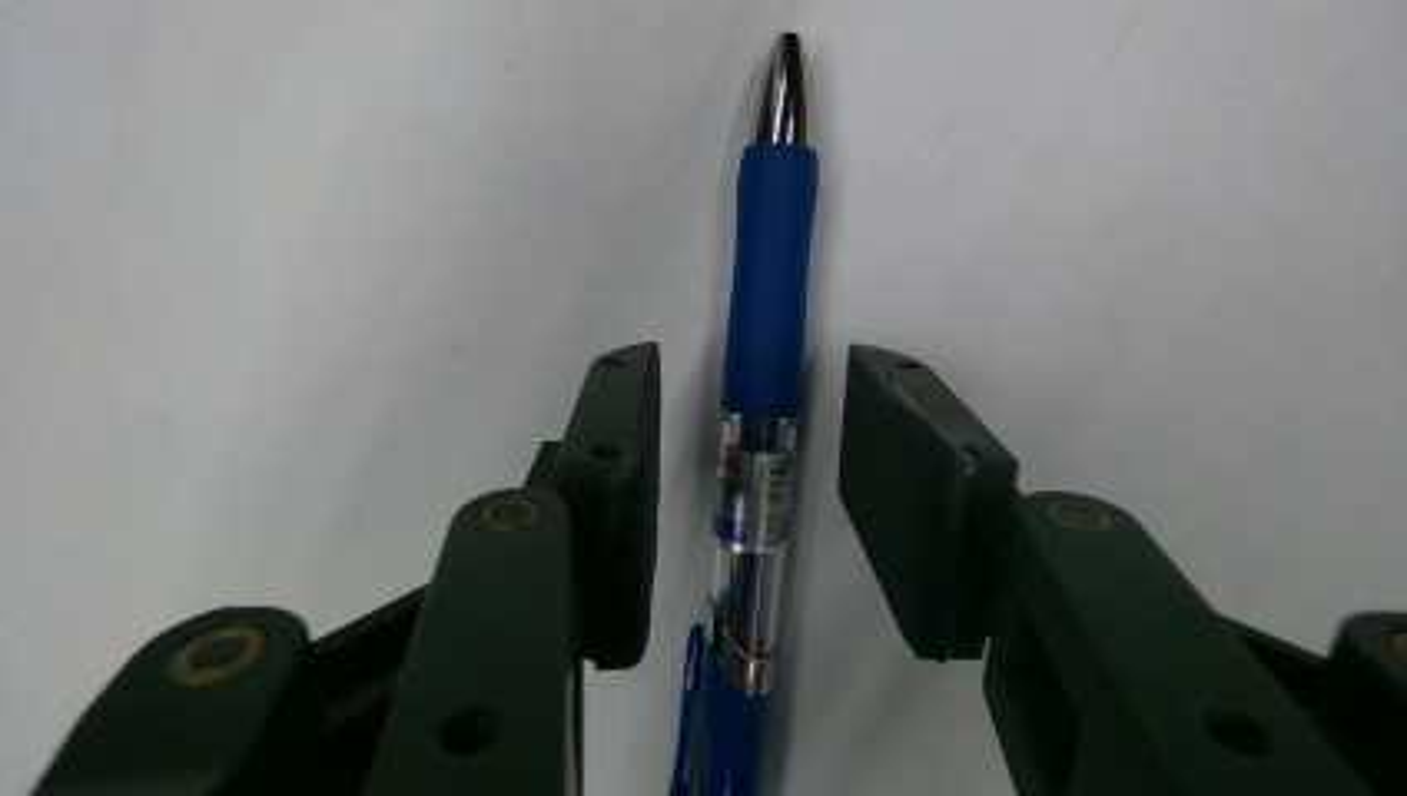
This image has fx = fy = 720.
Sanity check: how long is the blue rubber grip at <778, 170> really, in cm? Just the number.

3.9

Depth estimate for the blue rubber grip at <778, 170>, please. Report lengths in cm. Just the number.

10.4

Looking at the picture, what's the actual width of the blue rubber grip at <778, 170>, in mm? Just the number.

10

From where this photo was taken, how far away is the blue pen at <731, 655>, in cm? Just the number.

11.3

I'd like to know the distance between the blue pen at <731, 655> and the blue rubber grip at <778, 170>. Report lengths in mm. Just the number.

74

